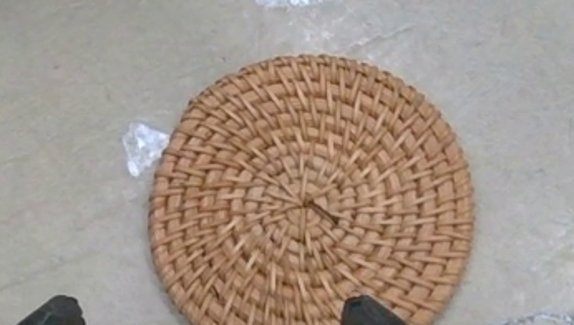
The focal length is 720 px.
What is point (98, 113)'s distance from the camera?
237 millimetres

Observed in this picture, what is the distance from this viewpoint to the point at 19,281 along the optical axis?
8.66 inches

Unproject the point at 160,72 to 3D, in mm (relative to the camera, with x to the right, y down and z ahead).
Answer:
(-43, -30, 241)

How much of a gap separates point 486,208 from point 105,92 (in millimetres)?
127

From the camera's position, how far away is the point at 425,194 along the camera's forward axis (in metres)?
0.218

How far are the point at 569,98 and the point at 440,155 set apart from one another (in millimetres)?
46

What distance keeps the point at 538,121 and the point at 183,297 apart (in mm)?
121

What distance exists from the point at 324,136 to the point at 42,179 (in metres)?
0.092

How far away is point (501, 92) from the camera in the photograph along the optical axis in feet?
0.770

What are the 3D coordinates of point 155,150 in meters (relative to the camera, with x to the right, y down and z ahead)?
(-0.043, -0.004, 0.232)

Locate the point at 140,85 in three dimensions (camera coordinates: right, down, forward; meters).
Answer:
(-0.049, -0.025, 0.239)

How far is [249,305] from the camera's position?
0.209 m

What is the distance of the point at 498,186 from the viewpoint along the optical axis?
8.86 inches

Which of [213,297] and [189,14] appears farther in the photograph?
[189,14]

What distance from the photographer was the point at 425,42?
241 millimetres

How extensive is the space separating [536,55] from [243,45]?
0.304 ft

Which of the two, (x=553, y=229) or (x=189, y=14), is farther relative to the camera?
(x=189, y=14)

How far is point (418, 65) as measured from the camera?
0.782ft

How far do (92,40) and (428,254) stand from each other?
0.431 ft

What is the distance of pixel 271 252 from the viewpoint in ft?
0.703
